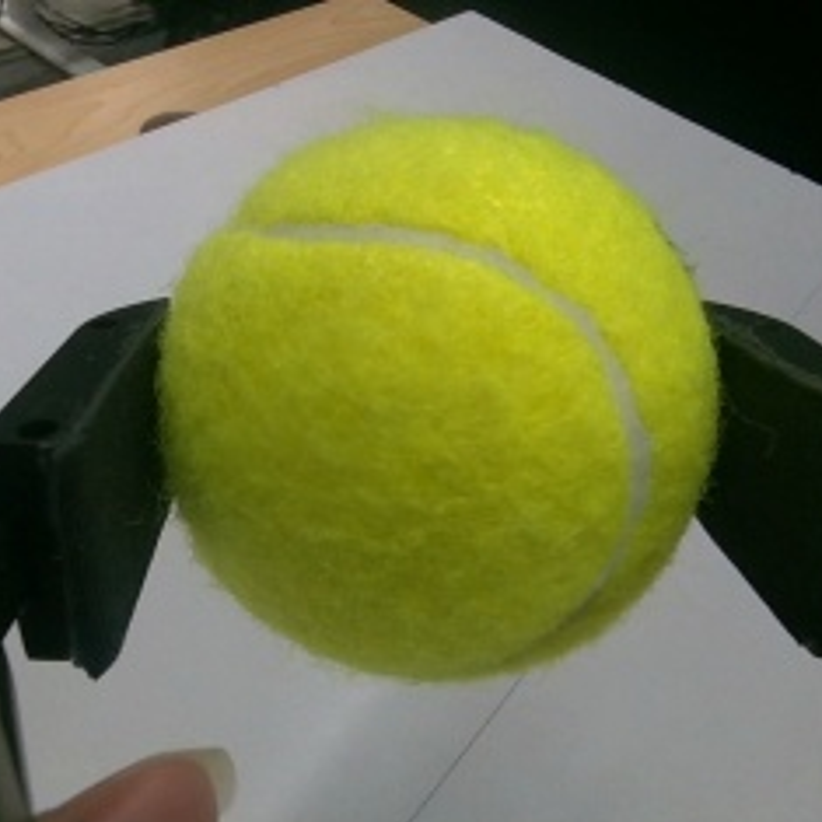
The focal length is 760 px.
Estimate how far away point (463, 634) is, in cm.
8.7
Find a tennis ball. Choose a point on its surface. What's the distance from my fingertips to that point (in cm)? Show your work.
Where the fingertips would meet: at (411, 387), depth ≈ 10.8 cm
Tennis ball: at (442, 362), depth ≈ 7.6 cm
Forward = object depth − fingertip depth = 7.6 − 10.8 = -3.2 cm
Right of the fingertips ≈ 0.2 cm
Down from the fingertips ≈ -0.1 cm
Total distance = √(forward² + right² + down²) = √((-3.2)² + 0.2² + (-0.1)²) = 3.2 cm
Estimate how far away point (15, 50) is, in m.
1.78
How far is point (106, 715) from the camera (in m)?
0.20
